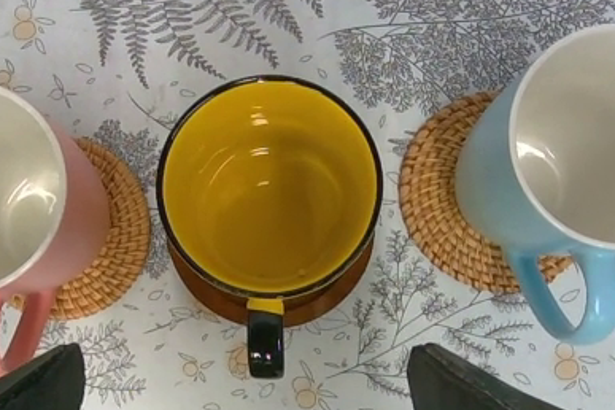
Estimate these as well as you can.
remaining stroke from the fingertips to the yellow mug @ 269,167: 174 millimetres
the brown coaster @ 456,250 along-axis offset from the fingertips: 141 millimetres
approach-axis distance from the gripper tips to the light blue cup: 146 millimetres
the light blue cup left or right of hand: Right
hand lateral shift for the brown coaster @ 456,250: Right: 109 millimetres
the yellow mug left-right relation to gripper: Right
